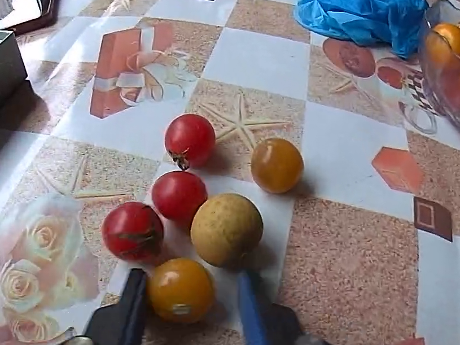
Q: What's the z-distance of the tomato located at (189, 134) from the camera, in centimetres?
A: 15 centimeters
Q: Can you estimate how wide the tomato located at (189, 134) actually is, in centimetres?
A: 2 centimeters
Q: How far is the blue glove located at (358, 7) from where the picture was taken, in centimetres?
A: 21 centimeters
